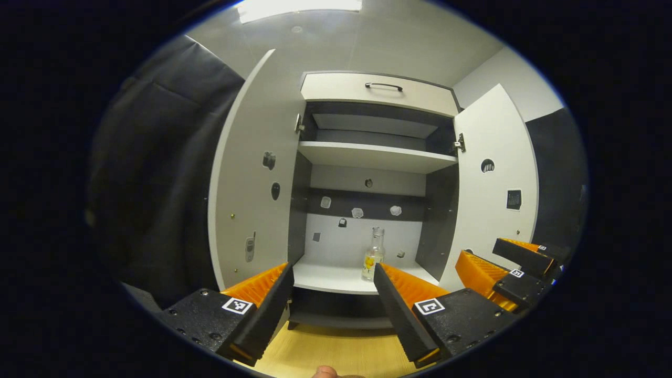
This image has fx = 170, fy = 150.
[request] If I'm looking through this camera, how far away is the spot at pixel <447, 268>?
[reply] 0.356 m
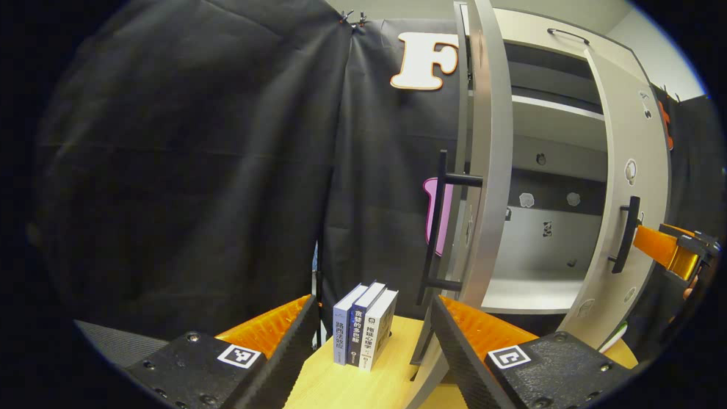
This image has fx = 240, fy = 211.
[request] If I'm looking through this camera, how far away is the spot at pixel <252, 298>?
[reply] 0.524 m
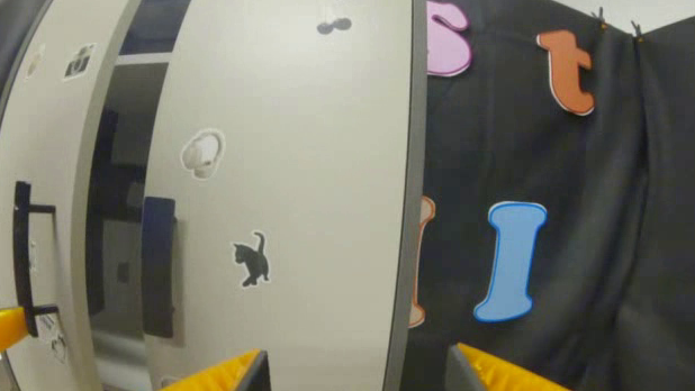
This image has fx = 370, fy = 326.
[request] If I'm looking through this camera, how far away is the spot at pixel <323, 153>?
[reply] 0.350 m
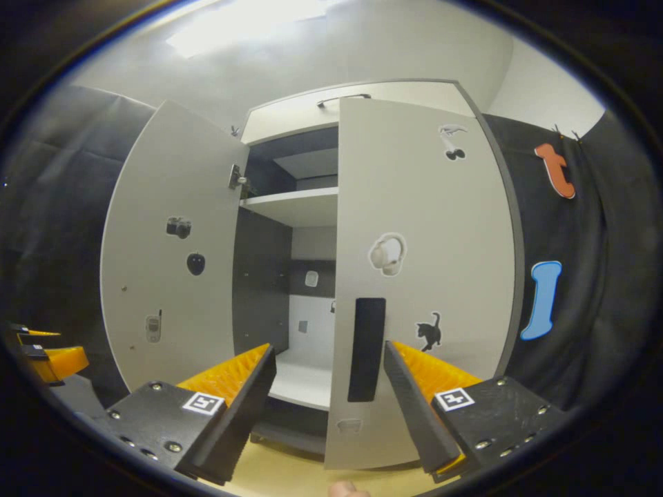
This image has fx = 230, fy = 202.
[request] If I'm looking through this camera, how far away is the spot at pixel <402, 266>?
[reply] 0.252 m
